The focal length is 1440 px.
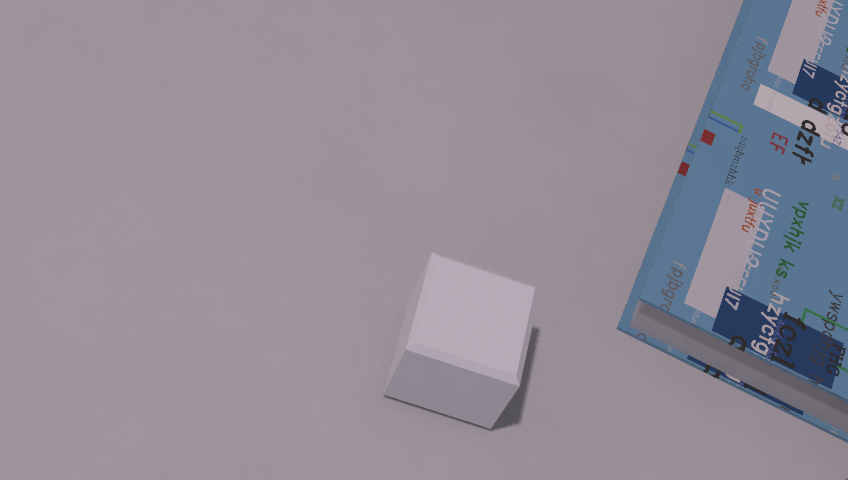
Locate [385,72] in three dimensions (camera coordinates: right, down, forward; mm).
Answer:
(-9, -38, 324)

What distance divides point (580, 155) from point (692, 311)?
0.165ft

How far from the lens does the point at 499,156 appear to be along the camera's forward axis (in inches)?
12.58

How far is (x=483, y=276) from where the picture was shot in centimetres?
27.6

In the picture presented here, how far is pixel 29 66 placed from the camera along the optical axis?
0.302 m

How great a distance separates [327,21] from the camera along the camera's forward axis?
0.328 metres

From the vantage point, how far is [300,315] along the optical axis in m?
0.287

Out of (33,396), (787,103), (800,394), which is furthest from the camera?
(787,103)

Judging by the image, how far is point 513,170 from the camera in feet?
1.045

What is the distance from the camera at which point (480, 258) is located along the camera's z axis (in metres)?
0.305

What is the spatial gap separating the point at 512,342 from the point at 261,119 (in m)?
0.079

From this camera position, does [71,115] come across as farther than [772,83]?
No

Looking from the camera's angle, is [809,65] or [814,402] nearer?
[814,402]

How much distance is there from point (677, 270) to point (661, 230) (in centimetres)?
2.2

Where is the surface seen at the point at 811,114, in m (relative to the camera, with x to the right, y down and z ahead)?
(0.088, -0.029, 0.329)

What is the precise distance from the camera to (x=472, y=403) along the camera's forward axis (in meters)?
0.276

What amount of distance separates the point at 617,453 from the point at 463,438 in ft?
0.104
